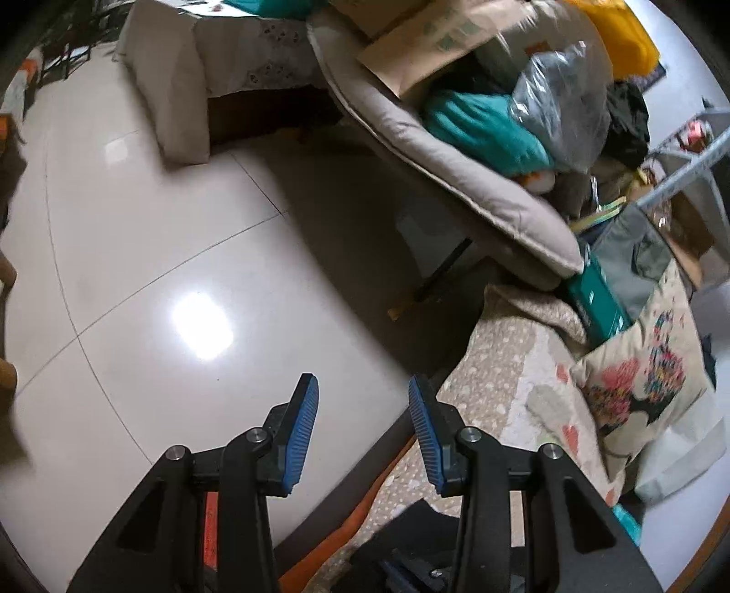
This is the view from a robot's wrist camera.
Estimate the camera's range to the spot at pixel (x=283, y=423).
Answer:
Approx. 8.4 cm.
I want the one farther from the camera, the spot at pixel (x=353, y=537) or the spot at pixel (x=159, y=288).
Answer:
The spot at pixel (x=159, y=288).
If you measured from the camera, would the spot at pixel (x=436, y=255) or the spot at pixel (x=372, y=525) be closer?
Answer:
The spot at pixel (x=372, y=525).
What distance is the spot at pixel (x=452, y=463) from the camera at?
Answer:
Approx. 6.7 cm.
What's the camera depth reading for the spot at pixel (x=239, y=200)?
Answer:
Approx. 65.4 cm.
